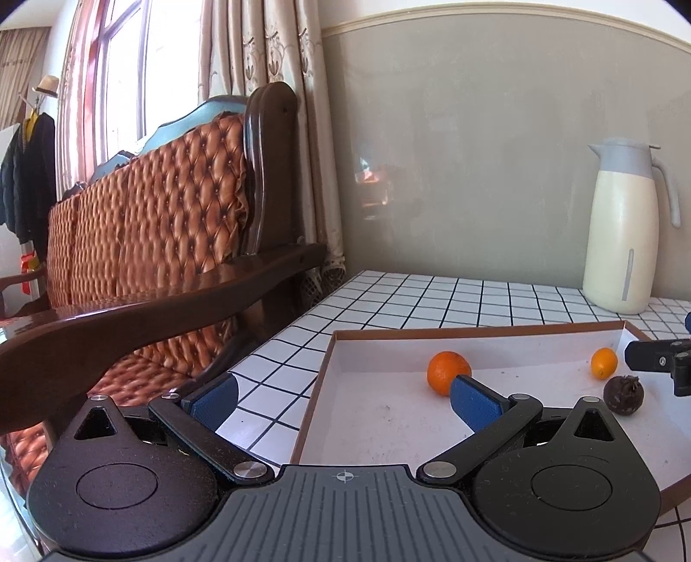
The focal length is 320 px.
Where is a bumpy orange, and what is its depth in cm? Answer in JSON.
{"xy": [445, 365], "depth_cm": 26.2}
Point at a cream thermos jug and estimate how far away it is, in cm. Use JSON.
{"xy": [613, 282], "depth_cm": 37.4}
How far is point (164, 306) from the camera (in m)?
0.322
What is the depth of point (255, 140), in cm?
52.3
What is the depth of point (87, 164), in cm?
125.6
